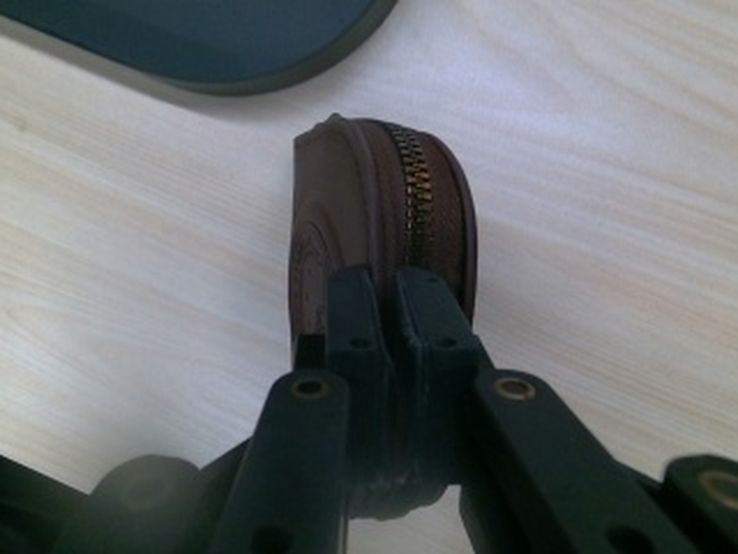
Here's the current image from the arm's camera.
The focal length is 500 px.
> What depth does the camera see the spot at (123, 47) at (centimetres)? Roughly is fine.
It's 19cm away.
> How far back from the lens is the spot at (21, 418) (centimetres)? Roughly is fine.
22cm from the camera.
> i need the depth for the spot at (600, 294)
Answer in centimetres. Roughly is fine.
About 20cm.
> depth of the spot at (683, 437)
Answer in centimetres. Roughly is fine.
Roughly 21cm from the viewpoint.
